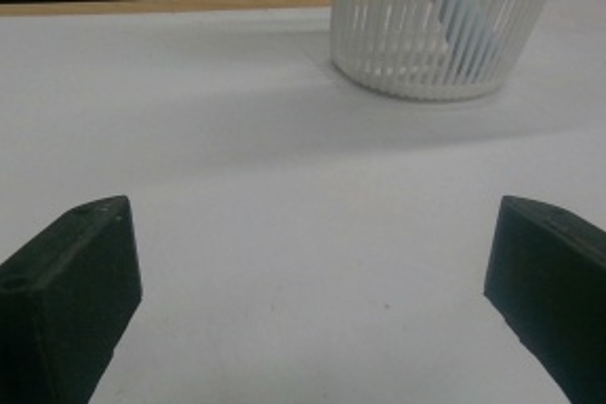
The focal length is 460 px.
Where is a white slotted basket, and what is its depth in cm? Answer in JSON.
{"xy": [428, 49], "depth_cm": 26.4}
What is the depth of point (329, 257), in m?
0.182
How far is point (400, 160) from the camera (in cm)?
23.8
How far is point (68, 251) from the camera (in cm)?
7.6
